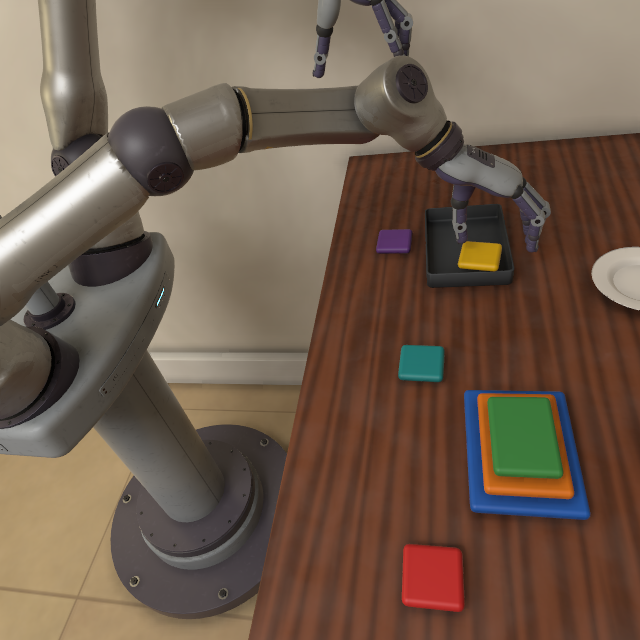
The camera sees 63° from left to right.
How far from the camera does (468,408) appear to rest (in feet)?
2.11

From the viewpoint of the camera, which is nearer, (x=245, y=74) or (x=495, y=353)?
(x=495, y=353)

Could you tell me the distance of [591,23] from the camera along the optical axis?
0.92 meters

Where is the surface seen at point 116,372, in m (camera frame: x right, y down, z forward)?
(-0.328, 0.085, 0.837)

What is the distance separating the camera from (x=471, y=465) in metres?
0.59

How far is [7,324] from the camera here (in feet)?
2.40

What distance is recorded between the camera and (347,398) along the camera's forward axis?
2.298 ft

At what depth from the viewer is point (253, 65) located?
1051 mm

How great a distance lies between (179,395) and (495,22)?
143.5 cm

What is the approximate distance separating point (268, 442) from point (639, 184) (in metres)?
1.14

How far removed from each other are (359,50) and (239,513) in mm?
1096

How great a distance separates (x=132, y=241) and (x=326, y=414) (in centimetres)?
53.1

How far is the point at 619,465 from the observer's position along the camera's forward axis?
1.889 feet

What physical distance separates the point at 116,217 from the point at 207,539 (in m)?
0.96

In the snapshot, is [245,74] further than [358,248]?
Yes

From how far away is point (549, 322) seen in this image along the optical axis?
28.91 inches

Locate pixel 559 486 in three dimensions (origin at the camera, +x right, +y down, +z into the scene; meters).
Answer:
(0.250, 0.174, 0.542)

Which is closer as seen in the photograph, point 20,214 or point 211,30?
point 20,214

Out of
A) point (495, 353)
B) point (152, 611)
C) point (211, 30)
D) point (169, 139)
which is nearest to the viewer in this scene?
point (169, 139)

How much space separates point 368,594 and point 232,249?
104.5 centimetres

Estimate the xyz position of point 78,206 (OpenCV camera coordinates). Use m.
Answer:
(-0.261, -0.123, 0.561)

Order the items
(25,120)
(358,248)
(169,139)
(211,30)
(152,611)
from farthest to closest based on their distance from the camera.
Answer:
(152,611)
(25,120)
(211,30)
(358,248)
(169,139)

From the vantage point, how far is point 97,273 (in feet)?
3.08
